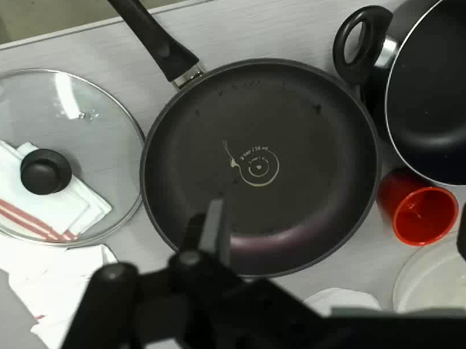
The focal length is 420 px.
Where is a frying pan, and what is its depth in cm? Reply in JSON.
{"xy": [262, 138], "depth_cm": 57.0}
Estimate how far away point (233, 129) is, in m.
0.560
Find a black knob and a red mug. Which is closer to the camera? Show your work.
Black knob: at (46, 168), depth ≈ 50.4 cm
Red mug: at (420, 206), depth ≈ 62.2 cm
Depths: 50.4 < 62.2
Closer: black knob
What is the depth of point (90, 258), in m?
0.602
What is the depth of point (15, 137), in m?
0.537
